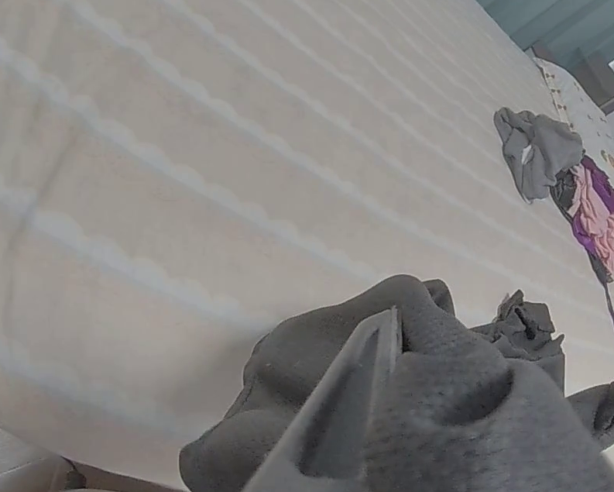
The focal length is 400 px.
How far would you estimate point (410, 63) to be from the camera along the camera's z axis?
1.915ft

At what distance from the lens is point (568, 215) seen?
793 mm

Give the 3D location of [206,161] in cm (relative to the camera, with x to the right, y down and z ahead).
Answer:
(-7.8, -6.1, 30.7)

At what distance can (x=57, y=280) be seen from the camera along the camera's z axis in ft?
0.74

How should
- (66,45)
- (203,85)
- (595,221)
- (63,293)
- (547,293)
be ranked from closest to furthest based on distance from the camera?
(63,293) < (66,45) < (203,85) < (547,293) < (595,221)

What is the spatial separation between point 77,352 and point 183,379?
6.2cm

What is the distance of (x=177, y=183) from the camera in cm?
28.8

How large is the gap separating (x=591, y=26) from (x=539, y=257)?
5.197ft

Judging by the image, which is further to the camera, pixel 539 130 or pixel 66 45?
pixel 539 130

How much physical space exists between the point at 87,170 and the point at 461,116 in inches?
22.91

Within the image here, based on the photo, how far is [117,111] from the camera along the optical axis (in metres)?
0.27

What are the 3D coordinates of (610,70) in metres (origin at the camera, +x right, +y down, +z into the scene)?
(1.476, -0.789, 1.457)

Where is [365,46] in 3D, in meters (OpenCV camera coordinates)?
(0.074, -0.277, 0.514)

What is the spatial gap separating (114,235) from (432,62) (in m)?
0.61

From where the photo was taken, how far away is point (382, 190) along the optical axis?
426mm

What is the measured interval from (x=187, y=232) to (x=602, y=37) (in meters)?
2.09

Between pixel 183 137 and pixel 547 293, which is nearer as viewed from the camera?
pixel 183 137

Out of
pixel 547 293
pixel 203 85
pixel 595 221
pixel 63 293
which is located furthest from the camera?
pixel 595 221

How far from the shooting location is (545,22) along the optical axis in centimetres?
143.1

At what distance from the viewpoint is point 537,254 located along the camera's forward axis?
0.61 metres

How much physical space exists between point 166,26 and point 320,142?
18.0 centimetres

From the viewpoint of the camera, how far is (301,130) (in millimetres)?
381

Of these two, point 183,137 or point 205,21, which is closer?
point 183,137
